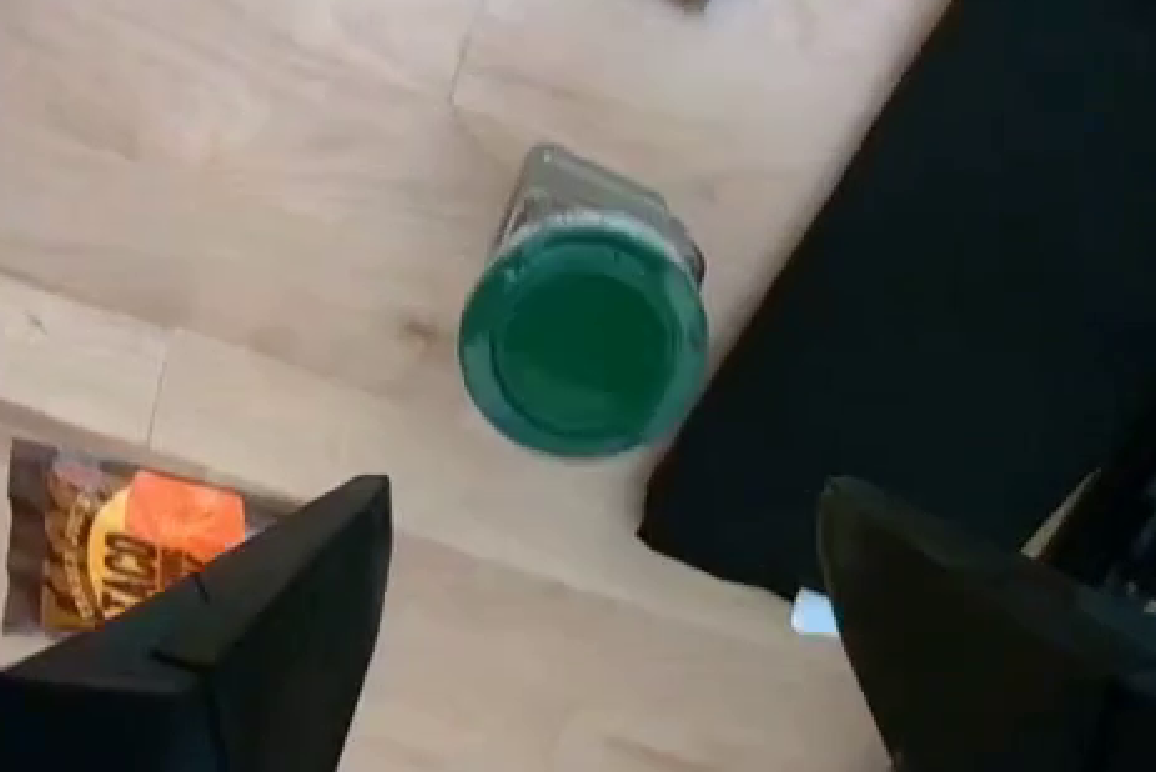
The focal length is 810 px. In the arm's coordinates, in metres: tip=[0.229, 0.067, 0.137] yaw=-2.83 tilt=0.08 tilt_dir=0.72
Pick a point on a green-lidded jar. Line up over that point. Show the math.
Green-lidded jar: at (582, 336)
Where the gripper would land: (604, 387)
Offset right in the picture ≈ -0.005 m
Offset up in the picture ≈ 0.009 m
Picture right, in the arm's axes = (cos(yaw), sin(yaw)) = (cos(-2.83), sin(-2.83)) = (-0.952, -0.307)
Picture up, in the arm's axes = (-sin(yaw), cos(yaw)) = (0.307, -0.952)
Move = offset right × picture right + offset up × picture up = -0.005 × (-0.952, -0.307) + 0.009 × (0.307, -0.952) = (0.008, -0.007) m
Goal = tip + move = (0.229, 0.067) + (0.008, -0.007) = (0.237, 0.060) m
Distance to move = √(0.008² + (-0.007)²) = 0.011 m
Already lined up (within 0.02 m)? 0.011 < 0.02, so yes
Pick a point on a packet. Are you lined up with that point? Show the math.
Packet: at (121, 528)
Where the gripper would land: (604, 387)
Offset right in the picture ≈ -0.162 m
Offset up in the picture ≈ -0.099 m
Picture right, in the arm's axes = (cos(yaw), sin(yaw)) = (cos(-2.83), sin(-2.83)) = (-0.952, -0.307)
Picture up, in the arm's axes = (-sin(yaw), cos(yaw)) = (0.307, -0.952)
Move = offset right × picture right + offset up × picture up = -0.162 × (-0.952, -0.307) + (-0.099) × (0.307, -0.952) = (0.124, 0.144) m
Goal = tip + move = (0.229, 0.067) + (0.124, 0.144) = (0.353, 0.211) m
Distance to move = √(0.124² + 0.144²) = 0.190 m
Lined up (within 0.02 m)? 0.190 ≥ 0.02, so no
